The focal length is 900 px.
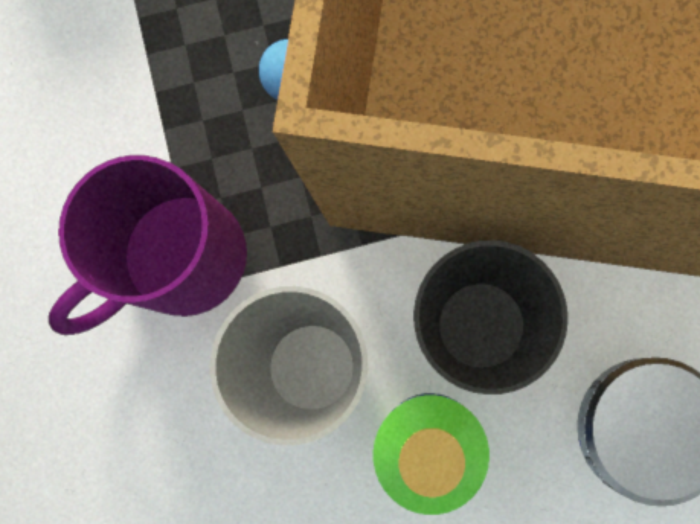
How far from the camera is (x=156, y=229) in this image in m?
0.582

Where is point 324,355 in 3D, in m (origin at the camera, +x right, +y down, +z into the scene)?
(-0.016, 0.058, 0.563)

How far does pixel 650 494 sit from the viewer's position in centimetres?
50.6

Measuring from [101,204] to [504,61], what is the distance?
267mm

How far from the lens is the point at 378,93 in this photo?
1.912ft

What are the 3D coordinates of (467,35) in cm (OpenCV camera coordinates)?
(7.7, -14.9, 58.3)

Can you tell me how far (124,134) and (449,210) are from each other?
0.244 m

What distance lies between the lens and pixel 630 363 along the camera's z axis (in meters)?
0.519

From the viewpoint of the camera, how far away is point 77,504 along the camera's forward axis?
0.567m

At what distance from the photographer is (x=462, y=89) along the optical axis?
57.9 centimetres

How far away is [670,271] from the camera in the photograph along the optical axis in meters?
0.552

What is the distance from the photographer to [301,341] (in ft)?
1.854

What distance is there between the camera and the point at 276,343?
56.3cm

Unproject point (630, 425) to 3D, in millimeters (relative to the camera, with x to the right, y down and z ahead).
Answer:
(162, 95, 512)
